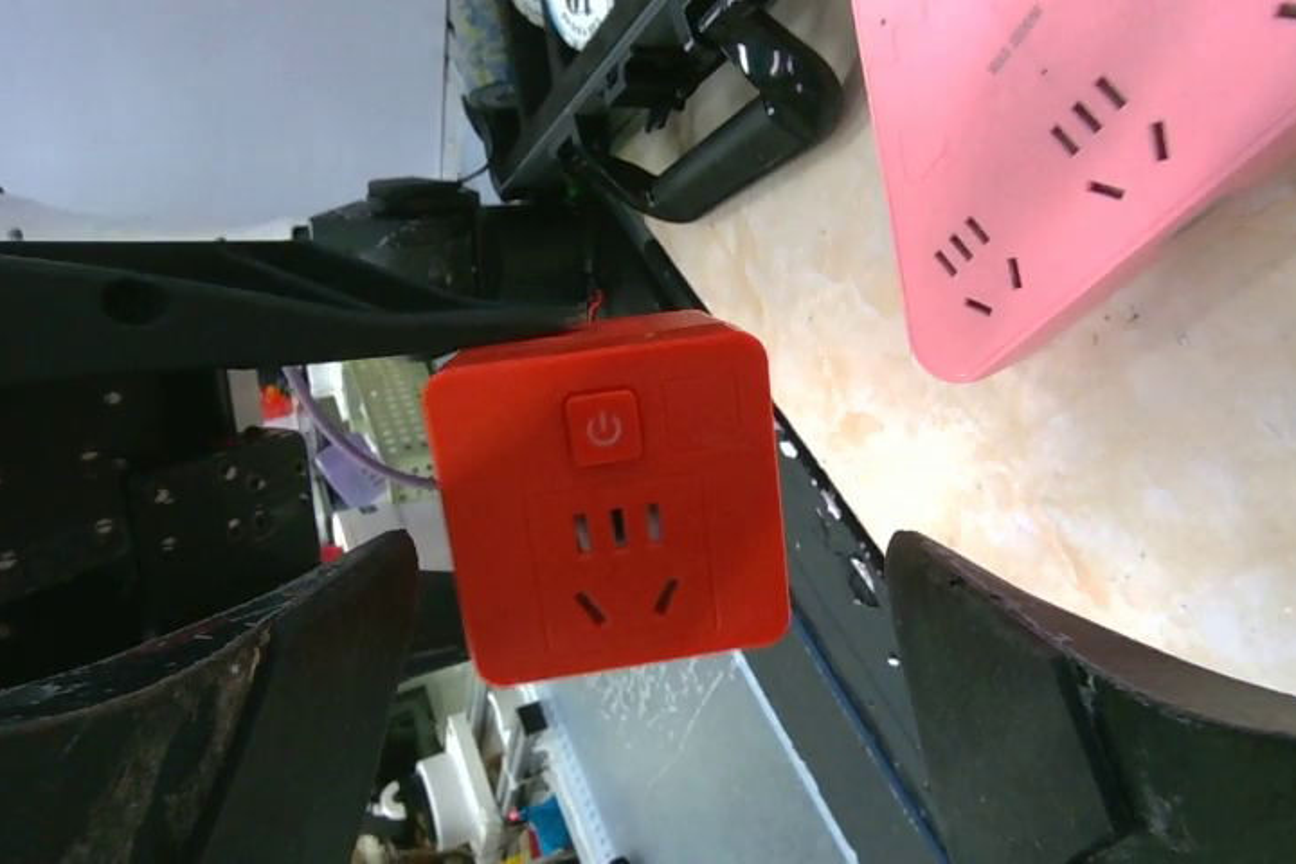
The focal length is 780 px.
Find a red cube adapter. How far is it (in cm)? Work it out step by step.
Pixel: (602, 423)
Endpoints: (446, 521), (777, 468)
Span in pixels = sqrt((777 - 446)**2 + (521 - 468)**2) = 335 px
Real span ~ 5.7 cm
Depth = focal length * real span / span in pixels = 780 * 5.7 / 335 = 13.3 cm
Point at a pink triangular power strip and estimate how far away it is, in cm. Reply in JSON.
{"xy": [1079, 116], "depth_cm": 16.3}
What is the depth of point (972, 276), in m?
0.20
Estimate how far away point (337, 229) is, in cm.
36.5
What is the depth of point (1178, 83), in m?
0.15
